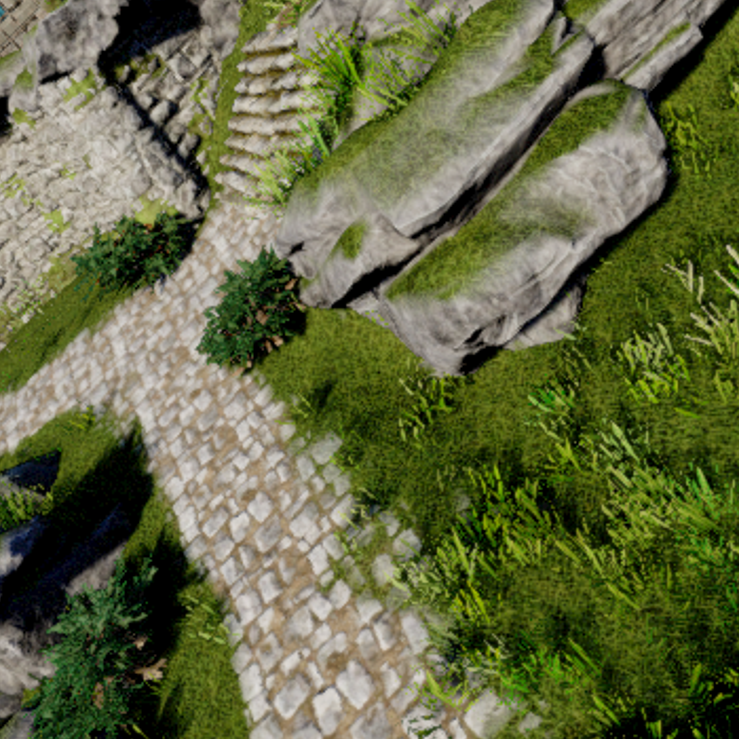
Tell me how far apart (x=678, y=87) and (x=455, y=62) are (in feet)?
12.1

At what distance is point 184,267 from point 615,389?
976 centimetres

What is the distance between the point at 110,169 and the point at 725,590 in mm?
13444

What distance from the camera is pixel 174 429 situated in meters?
10.4

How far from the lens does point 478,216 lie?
7.06 meters

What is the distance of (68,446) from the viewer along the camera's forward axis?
12.0 metres

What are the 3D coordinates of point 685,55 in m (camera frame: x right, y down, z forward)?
(3.66, -3.58, 7.88)

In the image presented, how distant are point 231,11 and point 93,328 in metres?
7.27

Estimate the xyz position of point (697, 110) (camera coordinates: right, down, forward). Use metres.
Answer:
(4.11, -3.19, 8.46)

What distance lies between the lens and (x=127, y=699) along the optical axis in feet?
23.2

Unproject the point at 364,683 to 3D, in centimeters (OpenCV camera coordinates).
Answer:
(-4, 287, 598)

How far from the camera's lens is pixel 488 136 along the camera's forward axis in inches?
256

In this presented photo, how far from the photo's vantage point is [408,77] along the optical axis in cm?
716

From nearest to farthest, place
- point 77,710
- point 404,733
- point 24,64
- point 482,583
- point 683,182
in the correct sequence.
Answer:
point 404,733
point 482,583
point 77,710
point 683,182
point 24,64

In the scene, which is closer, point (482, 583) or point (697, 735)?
point (697, 735)

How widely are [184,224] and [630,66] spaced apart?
31.4 feet

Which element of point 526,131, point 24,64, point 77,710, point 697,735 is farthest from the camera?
point 24,64

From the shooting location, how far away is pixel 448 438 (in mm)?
7573

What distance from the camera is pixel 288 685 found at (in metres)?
6.43

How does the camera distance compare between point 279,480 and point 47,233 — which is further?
point 47,233

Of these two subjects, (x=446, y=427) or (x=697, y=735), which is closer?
(x=697, y=735)

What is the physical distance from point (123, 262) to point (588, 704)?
12102 millimetres

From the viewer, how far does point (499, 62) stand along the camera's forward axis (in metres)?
6.77
